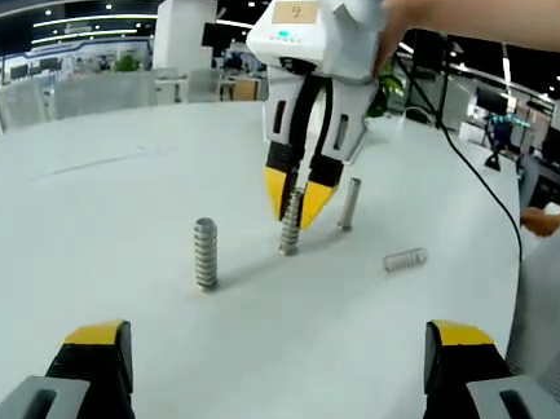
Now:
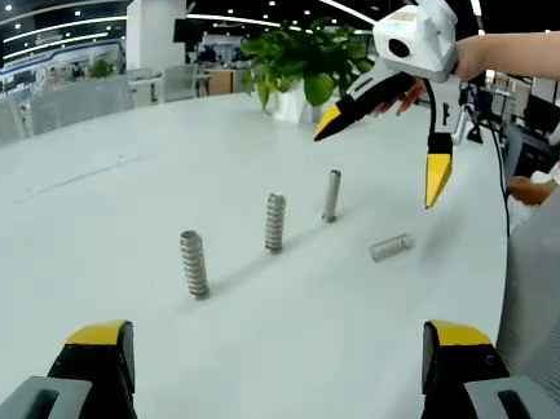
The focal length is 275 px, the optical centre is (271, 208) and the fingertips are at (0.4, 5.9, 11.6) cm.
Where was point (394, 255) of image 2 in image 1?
[407, 268]
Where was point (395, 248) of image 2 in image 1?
[408, 262]
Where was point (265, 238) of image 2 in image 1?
[280, 241]
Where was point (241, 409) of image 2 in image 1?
[241, 407]
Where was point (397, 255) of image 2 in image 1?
[410, 268]
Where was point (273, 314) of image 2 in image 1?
[282, 314]
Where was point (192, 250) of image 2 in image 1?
[205, 238]
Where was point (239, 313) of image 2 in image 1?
[247, 310]
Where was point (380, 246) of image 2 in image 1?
[394, 257]
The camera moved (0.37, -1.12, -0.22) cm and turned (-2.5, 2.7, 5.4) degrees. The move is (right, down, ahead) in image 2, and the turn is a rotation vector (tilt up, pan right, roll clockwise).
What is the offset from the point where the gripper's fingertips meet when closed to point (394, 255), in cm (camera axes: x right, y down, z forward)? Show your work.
Same point in image 1: (407, 268)
Lens distortion: too large to triangulate
Depth by eye ≈ 25.6 cm
Right of the camera ≈ 12.5 cm
Down from the camera ≈ 4.8 cm
From the fingertips = (right, down, depth) - fingertips = (12.5, 4.8, 25.6) - (0.4, 5.9, 11.6) = (12.1, -1.1, 14.0) cm
Between the fingers? no
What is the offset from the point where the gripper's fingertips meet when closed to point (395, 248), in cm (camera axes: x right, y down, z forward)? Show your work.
Same point in image 1: (408, 262)
Lens distortion: significant, but it mostly cancels in the depth
Corrected for the turn = (408, 262) rotated by (2.5, -2.7, -5.4) degrees = (395, 236)
Shift in y = 236 - 248 = -12 px
Pixels from centre = 236 - 208 = 28 px
Depth = (focal length × move down - pixels from centre × move ahead) / shift = (275 × (-1.12) - 28 × (-0.22)) / (-12) = (-308 - (-6.16)) / (-12) = -301.84 / (-12) = 25.2 cm
Right of the camera ≈ 12.3 cm
Down from the camera ≈ 4.1 cm
From the fingertips = (right, down, depth) - fingertips = (12.3, 4.1, 25.2) - (0.4, 5.9, 11.6) = (11.9, -1.8, 13.6) cm
Between the fingers? no
